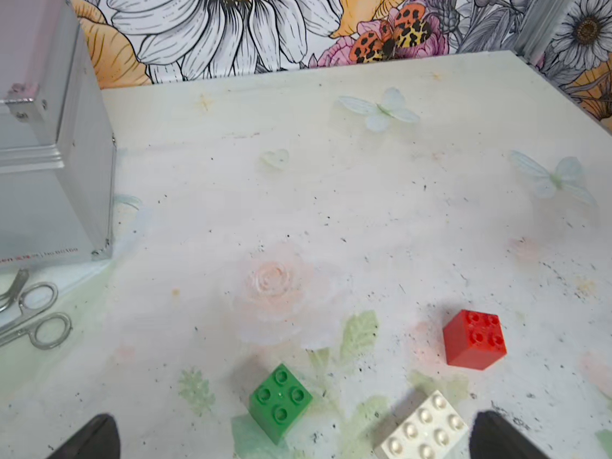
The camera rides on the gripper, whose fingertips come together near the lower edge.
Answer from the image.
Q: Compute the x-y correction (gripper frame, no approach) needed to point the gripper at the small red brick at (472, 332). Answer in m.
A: Right: 0.139 meters; down: 0.115 meters
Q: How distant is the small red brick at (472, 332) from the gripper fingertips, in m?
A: 0.244 meters
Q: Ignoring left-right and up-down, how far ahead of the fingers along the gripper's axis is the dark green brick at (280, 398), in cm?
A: 11.1 centimeters
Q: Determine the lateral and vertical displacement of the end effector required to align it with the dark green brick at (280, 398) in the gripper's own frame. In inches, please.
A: Left: 0.5 inches; down: 4.8 inches
